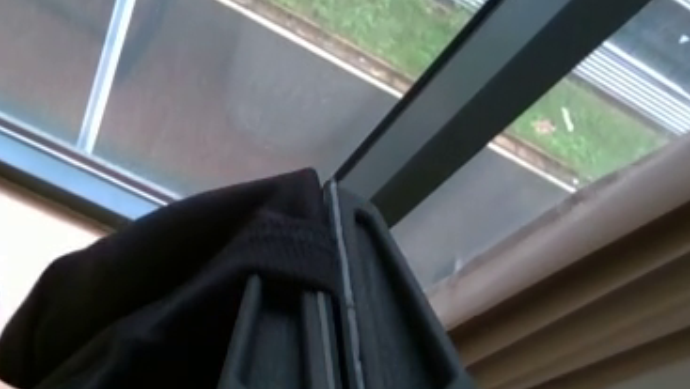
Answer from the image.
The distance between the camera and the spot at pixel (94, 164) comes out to 109.1 centimeters.
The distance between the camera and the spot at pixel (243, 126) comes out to 107.3 centimeters.
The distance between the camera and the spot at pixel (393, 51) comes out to 92.0 centimeters.
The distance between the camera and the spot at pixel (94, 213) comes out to 104.9 centimeters.
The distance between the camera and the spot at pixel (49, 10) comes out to 93.7 centimeters.
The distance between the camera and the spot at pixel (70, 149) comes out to 107.9 centimeters.
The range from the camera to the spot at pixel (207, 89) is 101.5 centimeters.
